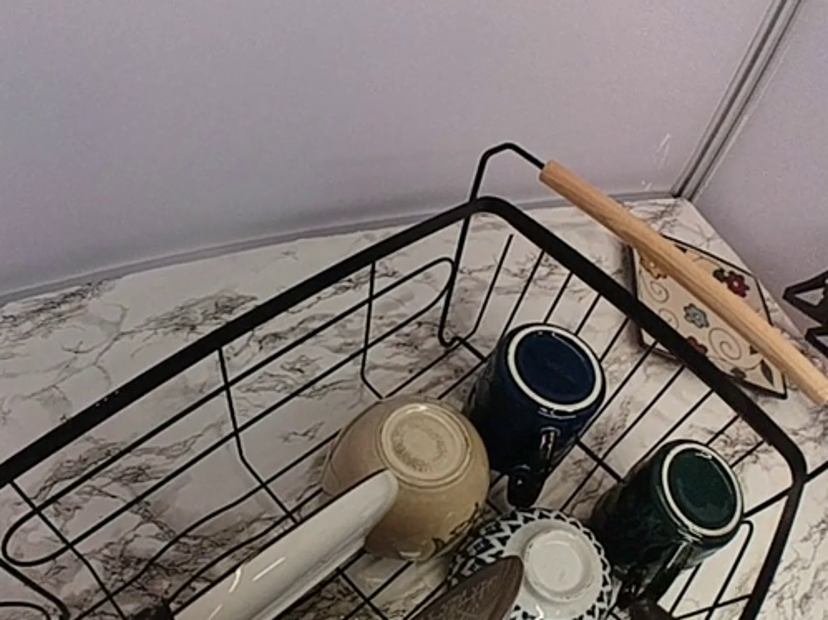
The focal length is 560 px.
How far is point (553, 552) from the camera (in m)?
0.321
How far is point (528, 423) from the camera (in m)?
0.359
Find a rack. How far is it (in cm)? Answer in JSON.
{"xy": [153, 491], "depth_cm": 37.8}
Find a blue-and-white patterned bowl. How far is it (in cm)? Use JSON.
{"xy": [566, 599], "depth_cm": 30.1}
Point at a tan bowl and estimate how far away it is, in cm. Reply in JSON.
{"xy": [418, 440], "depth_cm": 34.6}
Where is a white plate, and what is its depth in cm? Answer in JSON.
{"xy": [229, 610], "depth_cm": 17.2}
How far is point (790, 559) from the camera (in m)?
0.422
